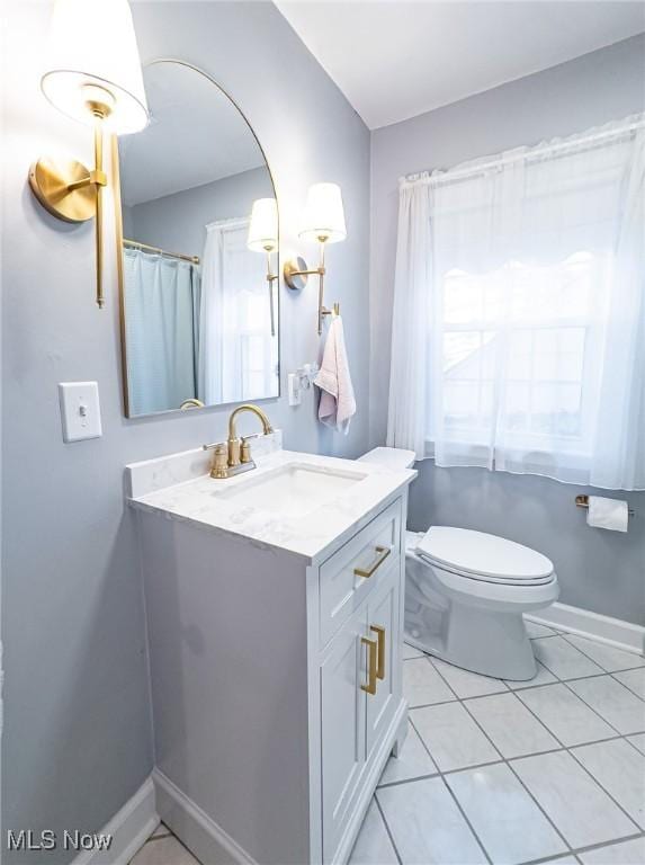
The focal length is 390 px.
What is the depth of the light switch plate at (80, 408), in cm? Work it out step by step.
Opposite edges: (77, 382), (82, 441)
Physical size ≈ 12.6 cm
Size in the image = sqrt((82 - 77)^2 + (441 - 382)^2) = 59 px
Distance from the camera = focal length * physical size / size in the image = 390 * 12.6 / 59 = 83.3 cm
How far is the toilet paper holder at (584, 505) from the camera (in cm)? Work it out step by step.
Opposite edges: (574, 501), (632, 511)
Physical size ≈ 26.3 cm
Size in the image = sqrt((632 - 574)^2 + (511 - 501)^2) = 59 px
Distance from the camera = focal length * physical size / size in the image = 390 * 26.3 / 59 = 173.8 cm
